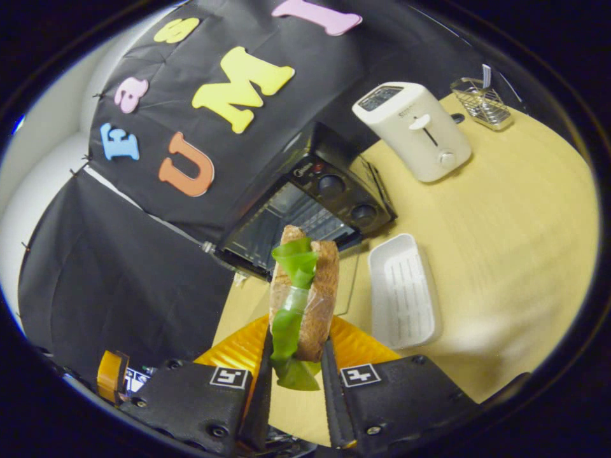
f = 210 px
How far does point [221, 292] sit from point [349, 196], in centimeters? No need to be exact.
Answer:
114 cm
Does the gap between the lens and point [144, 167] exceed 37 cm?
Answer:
yep
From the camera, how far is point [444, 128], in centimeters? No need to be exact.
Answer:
21 cm
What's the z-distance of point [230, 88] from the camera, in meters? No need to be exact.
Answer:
0.51 m
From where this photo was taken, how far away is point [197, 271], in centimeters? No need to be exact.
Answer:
104 cm
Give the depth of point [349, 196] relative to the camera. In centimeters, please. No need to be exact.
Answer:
28 cm
